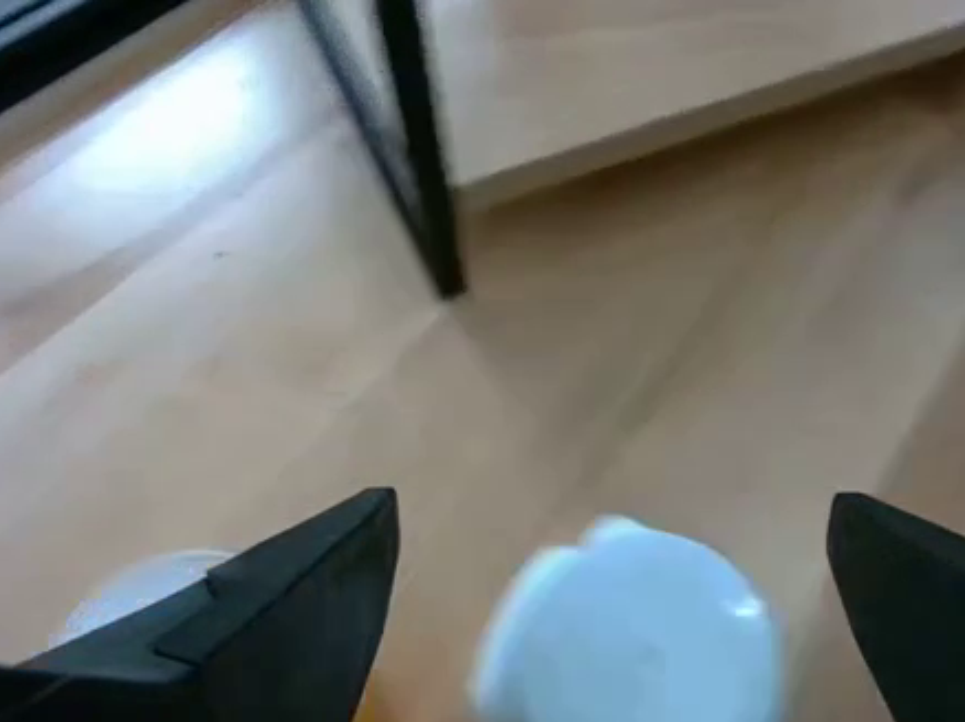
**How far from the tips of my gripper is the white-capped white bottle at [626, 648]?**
18 mm

